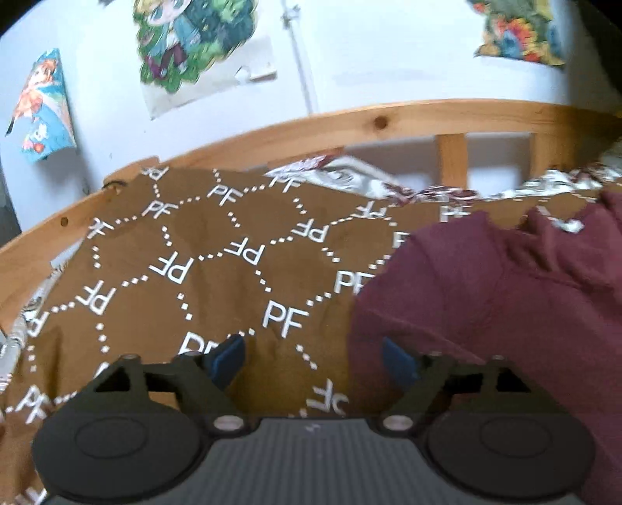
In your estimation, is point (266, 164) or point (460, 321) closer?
point (460, 321)

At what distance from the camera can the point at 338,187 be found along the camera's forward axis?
0.360 meters

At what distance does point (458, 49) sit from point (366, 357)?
51.2cm

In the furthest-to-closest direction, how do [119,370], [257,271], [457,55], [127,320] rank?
1. [457,55]
2. [257,271]
3. [127,320]
4. [119,370]

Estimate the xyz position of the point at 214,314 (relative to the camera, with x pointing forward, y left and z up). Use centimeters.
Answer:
(20.8, 7.6, -3.3)

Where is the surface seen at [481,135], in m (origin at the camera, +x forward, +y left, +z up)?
(0.378, -0.275, 0.221)

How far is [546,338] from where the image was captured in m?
0.162

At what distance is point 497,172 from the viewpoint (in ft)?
1.346

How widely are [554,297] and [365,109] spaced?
34.0cm

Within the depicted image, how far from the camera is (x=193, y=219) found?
0.259 m

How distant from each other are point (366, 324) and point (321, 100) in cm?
38.5

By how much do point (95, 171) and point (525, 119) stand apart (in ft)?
2.829

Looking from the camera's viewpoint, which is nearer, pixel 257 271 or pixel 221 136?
pixel 257 271

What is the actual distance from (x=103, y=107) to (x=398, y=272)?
0.652m

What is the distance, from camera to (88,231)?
0.703 ft

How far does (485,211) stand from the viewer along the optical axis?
0.281 metres

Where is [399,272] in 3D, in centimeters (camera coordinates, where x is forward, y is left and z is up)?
(24.0, -7.3, -0.2)

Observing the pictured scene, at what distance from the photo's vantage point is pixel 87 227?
0.346 meters

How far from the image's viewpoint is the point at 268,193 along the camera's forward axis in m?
0.309

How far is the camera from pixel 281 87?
1.350 feet

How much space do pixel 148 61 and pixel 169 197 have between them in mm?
380

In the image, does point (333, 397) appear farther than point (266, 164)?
No

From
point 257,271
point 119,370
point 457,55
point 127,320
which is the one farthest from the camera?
point 457,55
